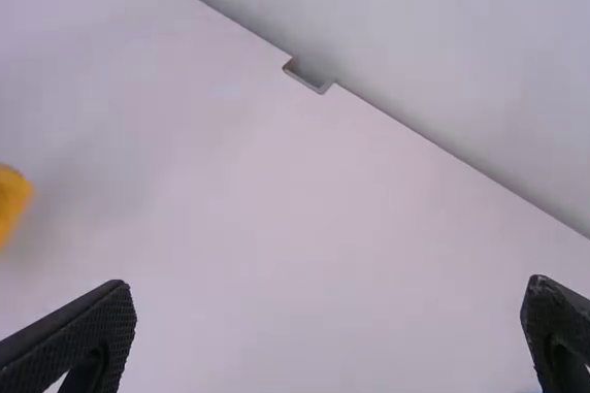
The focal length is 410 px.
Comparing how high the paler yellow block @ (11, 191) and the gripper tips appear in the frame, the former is higher.
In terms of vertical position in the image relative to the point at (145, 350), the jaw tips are further up.
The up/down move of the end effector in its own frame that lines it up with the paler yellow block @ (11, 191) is 0.072 m down.
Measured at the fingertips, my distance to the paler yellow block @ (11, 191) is 0.281 m.
